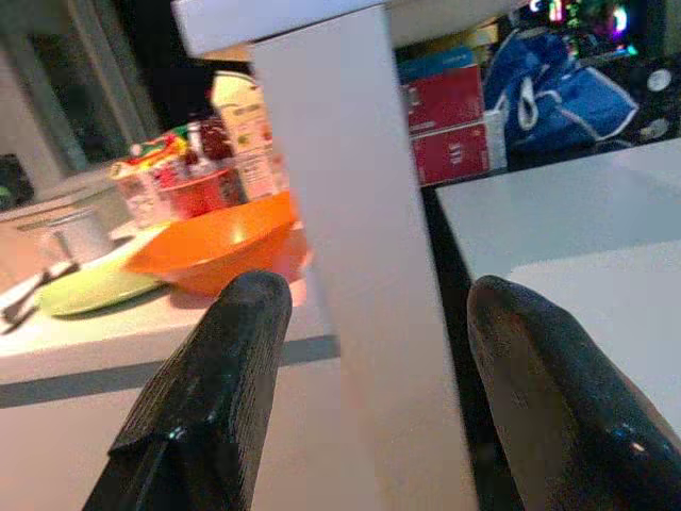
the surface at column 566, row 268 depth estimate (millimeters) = 468
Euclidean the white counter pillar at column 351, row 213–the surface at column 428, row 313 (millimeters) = 105
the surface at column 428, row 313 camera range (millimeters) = 354
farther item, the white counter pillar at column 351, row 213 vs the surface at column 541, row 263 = surface at column 541, row 263
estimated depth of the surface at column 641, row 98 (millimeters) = 1036
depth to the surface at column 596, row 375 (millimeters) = 63
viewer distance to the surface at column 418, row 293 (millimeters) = 346
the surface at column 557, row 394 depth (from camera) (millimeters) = 64
